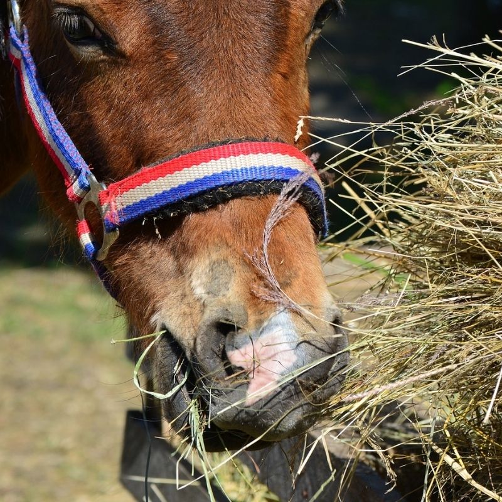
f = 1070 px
longest extent of the metal buckle near [99, 211]: 0.060 m
